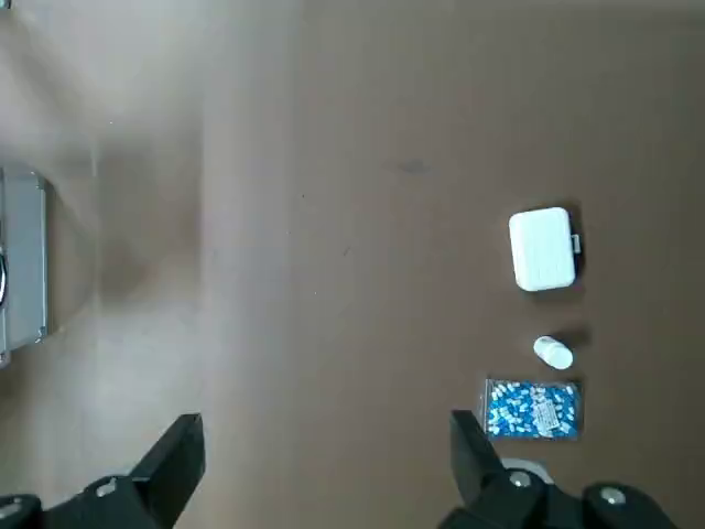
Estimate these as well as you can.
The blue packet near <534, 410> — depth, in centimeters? ~61.7 cm.
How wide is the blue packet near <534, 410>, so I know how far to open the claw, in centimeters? ~8.1 cm.
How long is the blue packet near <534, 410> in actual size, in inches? ~5.5 in.
